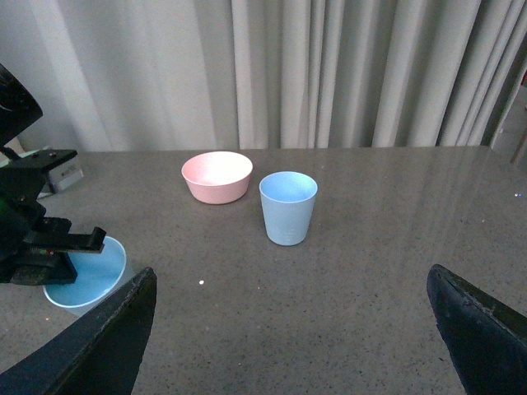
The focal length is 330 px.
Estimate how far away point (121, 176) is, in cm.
63.1
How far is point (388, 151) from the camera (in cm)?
72.3
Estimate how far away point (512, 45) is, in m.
0.59
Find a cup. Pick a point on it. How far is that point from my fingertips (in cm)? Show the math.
Where the fingertips would meet: pixel (289, 275), depth ~ 10.0 cm
Cup: pixel (288, 192), depth ~ 47.4 cm
Forward = object depth - fingertip depth = 47.4 - 10.0 = 37.4 cm
Right of the fingertips ~ 2.8 cm
Down from the fingertips ~ -3.5 cm
Total distance = sqrt(forward**2 + right**2 + down**2) = sqrt(37.4**2 + 2.8**2 + (-3.5)**2) = 37.7 cm
